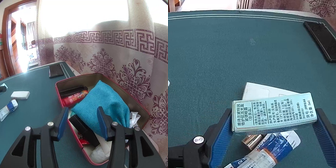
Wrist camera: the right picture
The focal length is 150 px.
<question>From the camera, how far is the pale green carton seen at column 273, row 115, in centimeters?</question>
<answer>10.2</answer>
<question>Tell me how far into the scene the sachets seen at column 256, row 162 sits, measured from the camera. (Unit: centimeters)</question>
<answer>13.3</answer>
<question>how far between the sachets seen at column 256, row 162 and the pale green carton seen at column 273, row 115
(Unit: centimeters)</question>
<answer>7.3</answer>
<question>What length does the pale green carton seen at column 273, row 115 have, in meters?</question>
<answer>0.062</answer>
